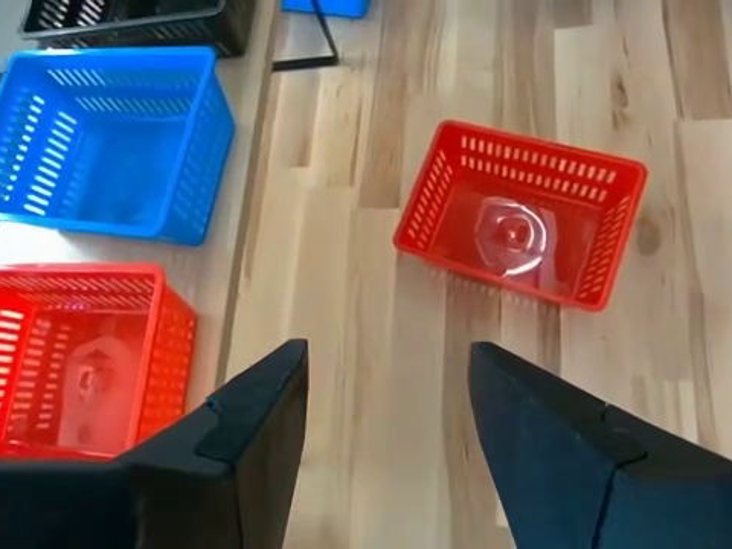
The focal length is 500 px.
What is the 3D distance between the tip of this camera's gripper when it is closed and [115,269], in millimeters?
196

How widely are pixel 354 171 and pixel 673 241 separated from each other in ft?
0.897

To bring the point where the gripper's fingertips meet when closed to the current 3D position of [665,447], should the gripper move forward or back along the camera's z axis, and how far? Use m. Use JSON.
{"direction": "back", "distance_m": 0.046}

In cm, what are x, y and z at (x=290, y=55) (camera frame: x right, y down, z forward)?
(-8.1, -23.5, 52.9)

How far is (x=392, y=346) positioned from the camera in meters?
0.414

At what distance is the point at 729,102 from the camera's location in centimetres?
40.9

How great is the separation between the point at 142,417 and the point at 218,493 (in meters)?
0.204

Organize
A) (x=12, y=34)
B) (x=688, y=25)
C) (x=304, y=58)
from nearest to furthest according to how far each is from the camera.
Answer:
(x=688, y=25), (x=304, y=58), (x=12, y=34)

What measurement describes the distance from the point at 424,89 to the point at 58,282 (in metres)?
0.359

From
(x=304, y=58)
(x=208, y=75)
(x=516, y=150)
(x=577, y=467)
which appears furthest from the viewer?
(x=304, y=58)

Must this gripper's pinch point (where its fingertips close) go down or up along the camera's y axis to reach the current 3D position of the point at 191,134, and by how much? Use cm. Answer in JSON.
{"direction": "up", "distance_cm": 9.6}

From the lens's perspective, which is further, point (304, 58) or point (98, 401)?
point (304, 58)

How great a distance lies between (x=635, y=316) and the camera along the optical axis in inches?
14.92

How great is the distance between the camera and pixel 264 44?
345 millimetres

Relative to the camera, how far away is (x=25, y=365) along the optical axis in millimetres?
312

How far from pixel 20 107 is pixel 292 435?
0.346 meters

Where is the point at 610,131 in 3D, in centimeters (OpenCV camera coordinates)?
(20.9, -12.2, 42.5)

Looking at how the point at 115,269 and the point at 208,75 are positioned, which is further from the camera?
the point at 208,75

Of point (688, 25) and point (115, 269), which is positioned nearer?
point (115, 269)

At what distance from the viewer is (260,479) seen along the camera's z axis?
0.220 feet

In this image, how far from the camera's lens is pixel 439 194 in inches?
16.79

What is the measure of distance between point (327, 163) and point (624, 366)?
1.017 ft

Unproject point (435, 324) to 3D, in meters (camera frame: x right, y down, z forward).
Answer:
(0.057, 0.041, 0.412)

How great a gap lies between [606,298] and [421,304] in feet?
0.470

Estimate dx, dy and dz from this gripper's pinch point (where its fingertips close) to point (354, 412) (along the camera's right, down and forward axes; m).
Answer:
(-0.017, 0.094, 0.296)

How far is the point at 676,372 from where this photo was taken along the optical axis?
36.2 centimetres

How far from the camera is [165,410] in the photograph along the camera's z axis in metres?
0.255
